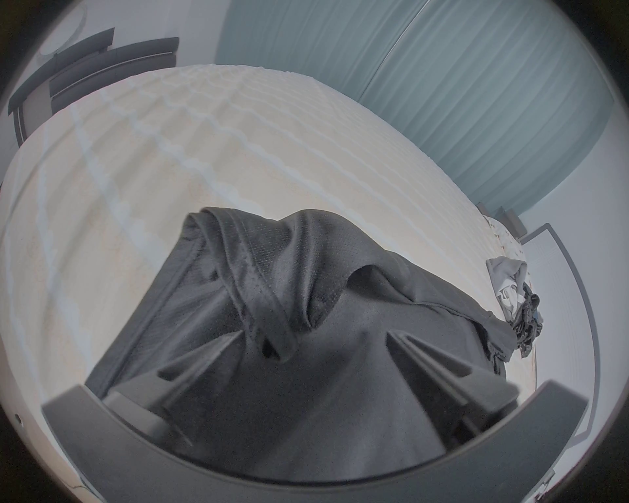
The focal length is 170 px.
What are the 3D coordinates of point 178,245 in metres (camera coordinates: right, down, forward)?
(-0.087, -0.004, 0.092)

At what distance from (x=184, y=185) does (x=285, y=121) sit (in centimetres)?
21.6

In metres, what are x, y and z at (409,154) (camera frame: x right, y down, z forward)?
(0.364, -0.371, 0.541)

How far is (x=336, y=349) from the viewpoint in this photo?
0.103 metres

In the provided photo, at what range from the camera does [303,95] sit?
1.316 ft

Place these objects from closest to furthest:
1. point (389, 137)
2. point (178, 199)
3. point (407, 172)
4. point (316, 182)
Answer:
1. point (178, 199)
2. point (316, 182)
3. point (407, 172)
4. point (389, 137)

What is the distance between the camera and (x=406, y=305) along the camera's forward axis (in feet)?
0.474

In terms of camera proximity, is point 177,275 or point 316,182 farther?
point 316,182

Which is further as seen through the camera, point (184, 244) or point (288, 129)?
point (288, 129)

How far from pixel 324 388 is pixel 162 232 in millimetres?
147

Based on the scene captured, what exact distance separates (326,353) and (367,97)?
1546mm

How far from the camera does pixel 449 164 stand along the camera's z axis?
40.22 inches

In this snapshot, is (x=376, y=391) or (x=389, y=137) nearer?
(x=376, y=391)

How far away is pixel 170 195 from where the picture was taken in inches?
4.17

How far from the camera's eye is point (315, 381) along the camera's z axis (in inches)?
3.42

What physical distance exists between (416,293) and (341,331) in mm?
94

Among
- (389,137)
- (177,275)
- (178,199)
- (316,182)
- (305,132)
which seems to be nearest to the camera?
(177,275)

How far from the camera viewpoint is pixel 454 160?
3.218 ft

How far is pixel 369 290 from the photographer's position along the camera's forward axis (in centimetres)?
13.3

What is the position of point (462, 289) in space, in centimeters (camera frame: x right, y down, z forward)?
(24.8, 6.4, 22.3)

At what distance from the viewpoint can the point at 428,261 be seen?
0.679 ft

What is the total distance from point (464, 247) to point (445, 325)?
0.284 meters

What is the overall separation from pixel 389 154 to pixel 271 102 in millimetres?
314
